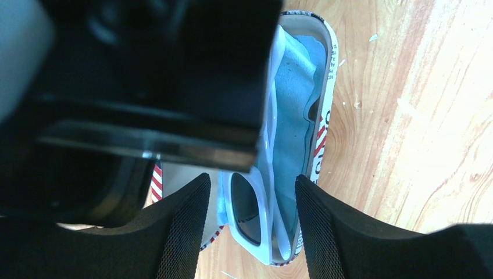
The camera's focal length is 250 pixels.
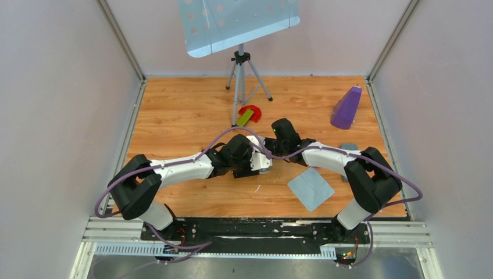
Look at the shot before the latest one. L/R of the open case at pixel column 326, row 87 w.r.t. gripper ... right
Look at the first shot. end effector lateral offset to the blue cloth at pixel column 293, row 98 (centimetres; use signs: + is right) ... 2.4
